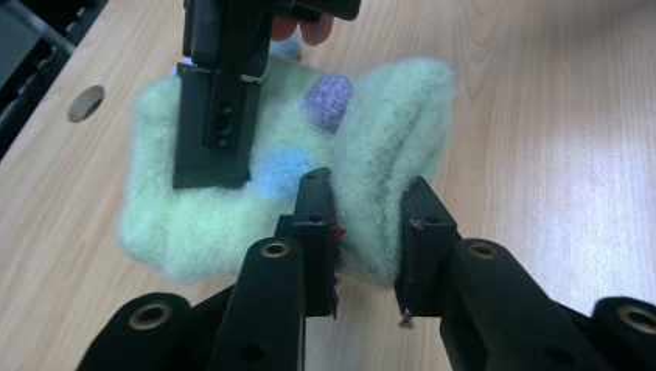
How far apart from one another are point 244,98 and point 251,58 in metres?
0.01

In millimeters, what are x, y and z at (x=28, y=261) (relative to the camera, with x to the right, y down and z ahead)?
(-258, 66, 288)

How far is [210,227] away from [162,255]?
17mm

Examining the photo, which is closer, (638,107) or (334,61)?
(638,107)

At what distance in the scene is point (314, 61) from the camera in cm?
27.9

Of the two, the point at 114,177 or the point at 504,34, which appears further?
the point at 114,177

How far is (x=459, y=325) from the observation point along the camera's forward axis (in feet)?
0.23

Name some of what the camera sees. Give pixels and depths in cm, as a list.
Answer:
- pale green fuzzy sock [233,204]: 10.2 cm

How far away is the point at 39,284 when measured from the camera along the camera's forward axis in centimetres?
27.2

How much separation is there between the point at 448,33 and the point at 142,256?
0.25m

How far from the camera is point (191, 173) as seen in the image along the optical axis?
0.10 meters

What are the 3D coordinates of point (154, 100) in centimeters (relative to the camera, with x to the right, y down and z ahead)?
(-5.6, -2.8, 10.9)

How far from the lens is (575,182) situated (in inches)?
6.97

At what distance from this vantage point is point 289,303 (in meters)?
0.05

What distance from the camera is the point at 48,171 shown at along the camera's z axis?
0.34 metres

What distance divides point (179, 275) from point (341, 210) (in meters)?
0.05

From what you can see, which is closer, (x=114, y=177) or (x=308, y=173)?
(x=308, y=173)

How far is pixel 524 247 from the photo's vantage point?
172 mm
